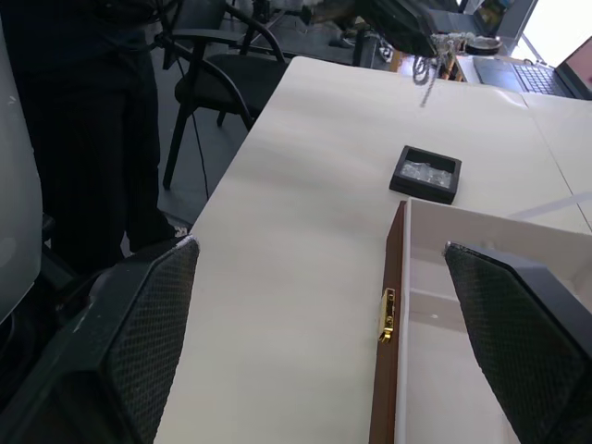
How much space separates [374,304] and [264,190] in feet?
0.554

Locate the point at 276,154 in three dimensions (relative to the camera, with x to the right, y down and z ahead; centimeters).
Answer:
(-2.2, -8.0, 43.6)

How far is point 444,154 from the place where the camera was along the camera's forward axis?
462 mm

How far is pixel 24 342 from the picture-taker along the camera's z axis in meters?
0.321

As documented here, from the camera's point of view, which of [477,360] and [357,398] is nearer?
[477,360]

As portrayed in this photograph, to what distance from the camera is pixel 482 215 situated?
29.5cm

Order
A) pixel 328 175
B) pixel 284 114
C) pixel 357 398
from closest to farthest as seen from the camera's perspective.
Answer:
pixel 357 398, pixel 328 175, pixel 284 114

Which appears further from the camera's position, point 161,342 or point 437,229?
point 437,229

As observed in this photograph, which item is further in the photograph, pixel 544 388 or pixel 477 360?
pixel 477 360

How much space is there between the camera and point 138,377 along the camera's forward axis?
0.065 m

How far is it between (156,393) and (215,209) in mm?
296

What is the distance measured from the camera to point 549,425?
6.4 cm

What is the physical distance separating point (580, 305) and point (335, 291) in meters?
0.237

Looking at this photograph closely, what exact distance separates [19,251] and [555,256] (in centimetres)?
40.6

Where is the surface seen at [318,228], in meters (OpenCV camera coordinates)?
(0.023, 0.006, 0.352)

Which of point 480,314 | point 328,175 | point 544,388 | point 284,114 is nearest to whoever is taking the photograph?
point 544,388

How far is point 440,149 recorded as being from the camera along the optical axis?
468 mm

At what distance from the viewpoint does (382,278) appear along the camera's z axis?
312mm

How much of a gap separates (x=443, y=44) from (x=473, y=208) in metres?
0.185

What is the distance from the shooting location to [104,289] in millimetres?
67

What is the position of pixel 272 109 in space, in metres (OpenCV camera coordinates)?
(-0.032, -0.159, 0.516)

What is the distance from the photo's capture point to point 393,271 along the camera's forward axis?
0.274 meters

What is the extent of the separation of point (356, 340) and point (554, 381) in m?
0.216
